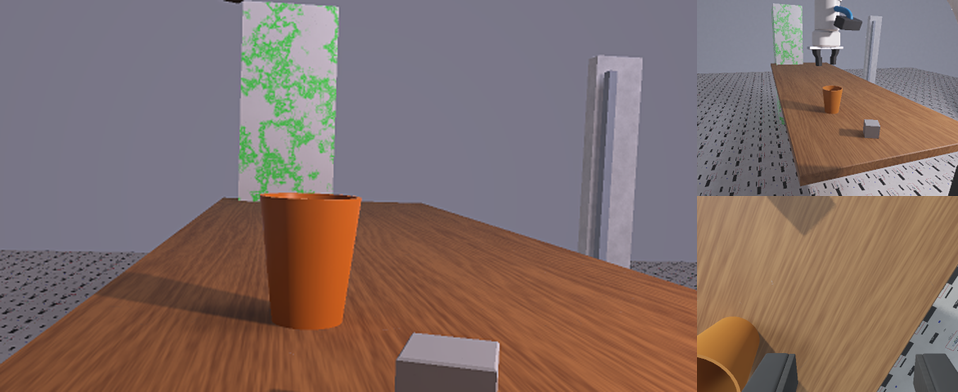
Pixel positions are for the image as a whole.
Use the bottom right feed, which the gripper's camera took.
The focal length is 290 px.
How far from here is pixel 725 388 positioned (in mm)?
305

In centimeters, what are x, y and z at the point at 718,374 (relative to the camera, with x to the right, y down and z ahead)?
(-11.7, 8.7, 32.2)

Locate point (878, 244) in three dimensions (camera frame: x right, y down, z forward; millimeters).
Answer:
(52, -50, 296)

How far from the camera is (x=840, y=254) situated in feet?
0.992

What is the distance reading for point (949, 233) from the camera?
0.286m

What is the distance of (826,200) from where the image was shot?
0.285 metres

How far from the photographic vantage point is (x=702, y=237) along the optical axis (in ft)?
1.008

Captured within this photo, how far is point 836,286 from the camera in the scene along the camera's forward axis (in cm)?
31.4

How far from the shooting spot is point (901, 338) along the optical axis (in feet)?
1.084

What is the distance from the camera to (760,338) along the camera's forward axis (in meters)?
0.343

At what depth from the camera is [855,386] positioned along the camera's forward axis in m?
0.358
